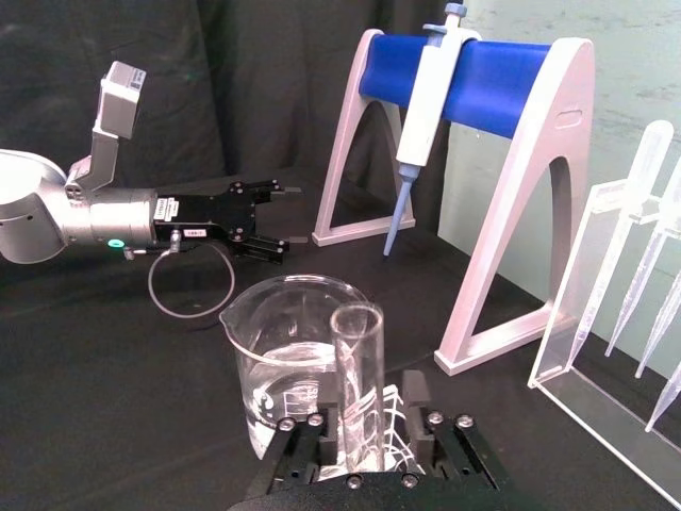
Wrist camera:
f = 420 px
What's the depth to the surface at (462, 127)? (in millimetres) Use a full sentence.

Looking through the camera, the surface at (462, 127) is about 923 mm away.

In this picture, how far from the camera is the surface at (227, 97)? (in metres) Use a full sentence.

Relative to the camera, the surface at (227, 97) sits at a depth of 0.784 m.

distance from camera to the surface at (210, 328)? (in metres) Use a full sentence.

In camera coordinates, the surface at (210, 328) has a depth of 0.438 m.

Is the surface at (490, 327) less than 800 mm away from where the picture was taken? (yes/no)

yes

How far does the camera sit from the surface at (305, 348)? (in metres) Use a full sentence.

In this image, the depth of the surface at (305, 348) is roughly 0.331 m.

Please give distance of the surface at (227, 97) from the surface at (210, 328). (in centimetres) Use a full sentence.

distance from the surface at (227, 97) to the surface at (210, 328) is roughly 51.6 cm

